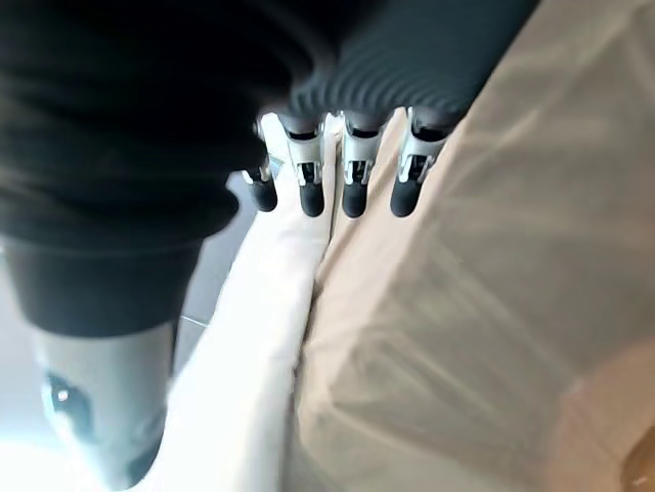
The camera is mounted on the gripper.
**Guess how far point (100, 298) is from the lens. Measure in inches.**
I'd say 2.4in.

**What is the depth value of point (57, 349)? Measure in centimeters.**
Around 6.5cm.

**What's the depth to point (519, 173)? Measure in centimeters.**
23.0cm or so.

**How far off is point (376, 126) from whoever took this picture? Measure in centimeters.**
11.4cm or so.

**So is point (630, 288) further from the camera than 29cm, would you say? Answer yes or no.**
No.

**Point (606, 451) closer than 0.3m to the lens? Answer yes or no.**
Yes.

